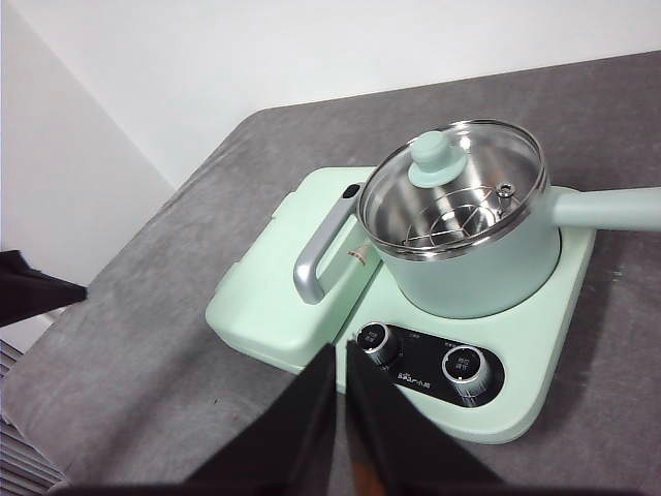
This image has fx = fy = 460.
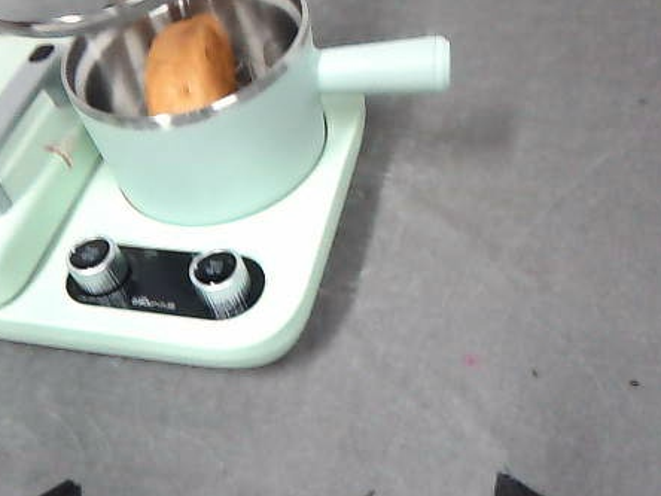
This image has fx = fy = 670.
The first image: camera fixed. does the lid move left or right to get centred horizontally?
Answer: left
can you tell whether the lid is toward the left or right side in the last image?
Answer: left
